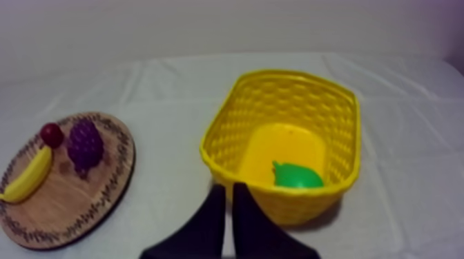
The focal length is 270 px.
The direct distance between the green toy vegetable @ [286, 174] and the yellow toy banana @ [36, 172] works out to 0.411 meters.
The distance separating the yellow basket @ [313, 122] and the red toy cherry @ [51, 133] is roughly 0.486 meters.
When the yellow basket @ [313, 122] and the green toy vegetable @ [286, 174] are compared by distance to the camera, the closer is the green toy vegetable.
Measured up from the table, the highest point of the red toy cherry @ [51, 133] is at 0.039 meters.
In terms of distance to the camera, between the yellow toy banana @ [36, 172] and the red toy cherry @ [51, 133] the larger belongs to the red toy cherry.
